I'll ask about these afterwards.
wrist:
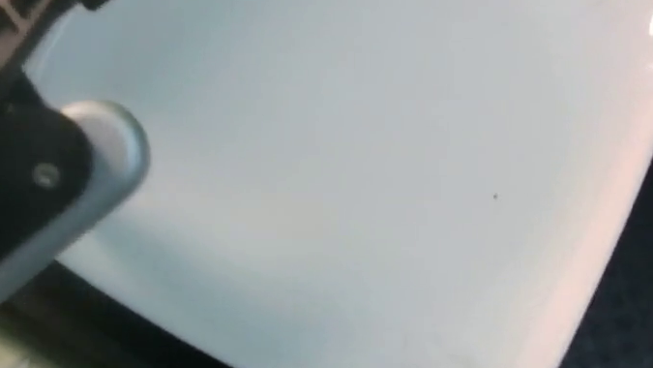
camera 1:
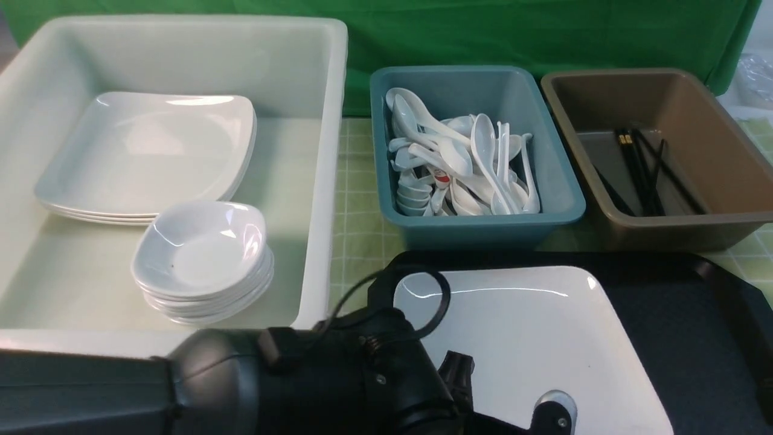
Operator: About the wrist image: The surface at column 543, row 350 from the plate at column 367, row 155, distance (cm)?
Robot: 10.6
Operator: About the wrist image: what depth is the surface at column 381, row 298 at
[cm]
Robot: 35.6
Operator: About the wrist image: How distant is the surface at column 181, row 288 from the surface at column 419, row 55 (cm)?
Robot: 14.6
